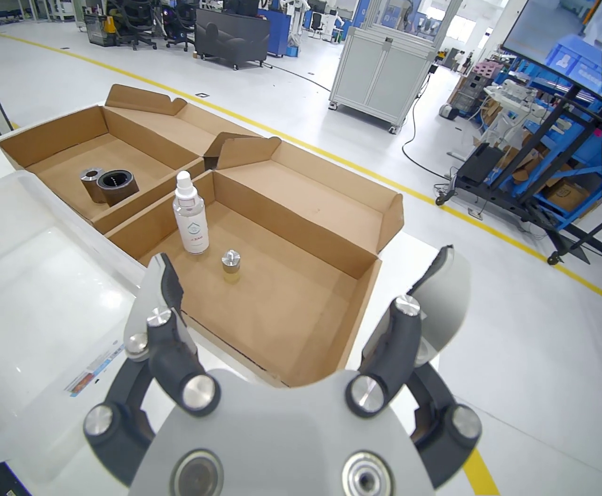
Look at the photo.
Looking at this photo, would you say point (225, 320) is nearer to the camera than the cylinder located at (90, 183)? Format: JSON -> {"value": true}
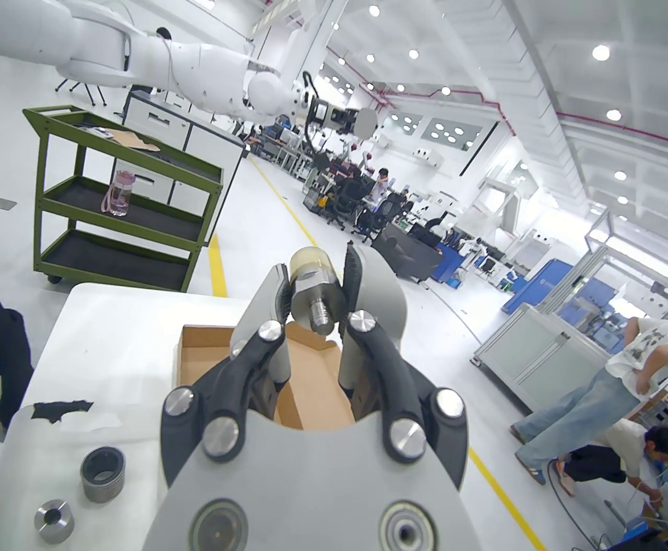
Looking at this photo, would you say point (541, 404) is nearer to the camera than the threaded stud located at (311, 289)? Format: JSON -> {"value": false}
